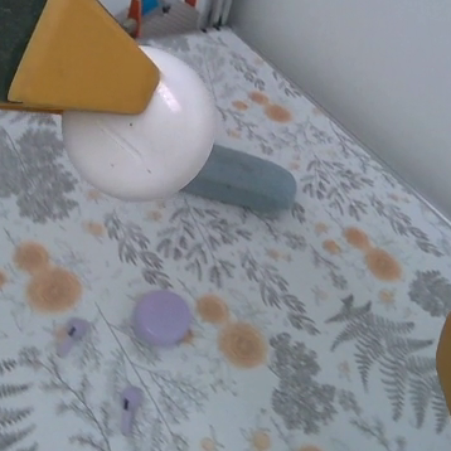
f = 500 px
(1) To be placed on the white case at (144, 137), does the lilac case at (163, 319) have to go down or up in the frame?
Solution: Up
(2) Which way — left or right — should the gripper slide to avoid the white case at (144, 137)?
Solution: Right
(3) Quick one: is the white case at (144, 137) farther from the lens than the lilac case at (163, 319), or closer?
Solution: Closer
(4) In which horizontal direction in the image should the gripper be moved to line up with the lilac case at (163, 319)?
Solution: Left
